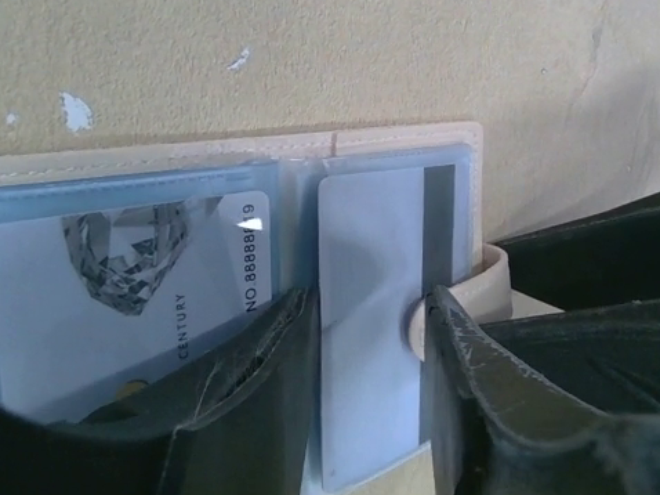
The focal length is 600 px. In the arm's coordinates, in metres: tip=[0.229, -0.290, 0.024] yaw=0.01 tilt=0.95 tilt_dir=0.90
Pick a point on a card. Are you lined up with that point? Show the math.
Card: at (122, 285)
Where the gripper would land if lowered straight down: (350, 293)
Gap right in the image ≈ -0.056 m
Gap up in the image ≈ 0.013 m
Image right, in the arm's axes = (cos(yaw), sin(yaw)) = (cos(0.01), sin(0.01)) = (1.000, 0.010)
Image up, in the arm's axes = (-sin(yaw), cos(yaw)) = (-0.010, 1.000)
Move = gap right × image right + gap up × image up = -0.056 × (1.000, 0.010) + 0.013 × (-0.010, 1.000) = (-0.056, 0.012) m
New position = tip + move = (0.229, -0.290) + (-0.056, 0.012) = (0.173, -0.278) m
Distance to move = √((-0.056)² + 0.012²) = 0.057 m
Lined up (within 0.02 m)? 0.057 ≥ 0.02, so no
